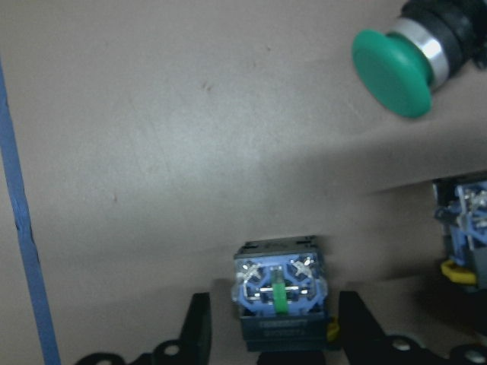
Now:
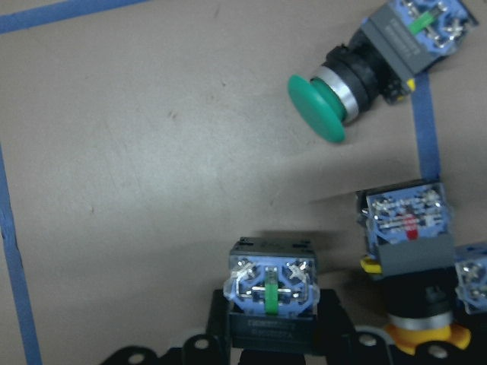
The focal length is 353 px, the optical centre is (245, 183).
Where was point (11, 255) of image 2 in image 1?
[26, 248]
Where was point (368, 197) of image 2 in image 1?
[459, 187]
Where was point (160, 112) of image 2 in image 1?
[193, 84]
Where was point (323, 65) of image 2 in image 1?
[402, 16]
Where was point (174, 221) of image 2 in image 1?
[209, 213]
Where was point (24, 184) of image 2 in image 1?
[40, 169]
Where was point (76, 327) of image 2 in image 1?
[98, 330]
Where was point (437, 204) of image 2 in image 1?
out of view
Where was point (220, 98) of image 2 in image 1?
[264, 65]
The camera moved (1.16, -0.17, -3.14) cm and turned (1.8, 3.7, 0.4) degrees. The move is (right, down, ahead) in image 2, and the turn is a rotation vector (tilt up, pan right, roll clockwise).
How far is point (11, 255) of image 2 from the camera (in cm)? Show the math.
Match in image 1: (26, 248)
Lens distortion: small
Corrected for the turn = (26, 248) rotated by (-1.8, -3.7, -0.4) degrees = (-8, 264)
Disparity in x = -8 - 11 = -19 px
Pixels from centre = -8 - 245 = -253 px
Depth = (focal length × move right - pixels from centre × move ahead) / disparity = (353 × 1.16 - (-253) × (-3.14)) / (-19) = (409.48 - 794.42) / (-19) = -384.94 / (-19) = 20.3 cm
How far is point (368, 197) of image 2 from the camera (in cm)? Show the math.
Match in image 1: (459, 187)
Lens distortion: small
Corrected for the turn = (459, 187) rotated by (-1.8, -3.7, -0.4) degrees = (429, 196)
Disparity in x = 429 - 368 = 61 px
Pixels from centre = 429 - 245 = 184 px
Depth = (focal length × move right - pixels from centre × move ahead) / disparity = (353 × 1.16 - 184 × (-3.14)) / 61 = (409.48 - (-577.76)) / 61 = 987.24 / 61 = 16.2 cm
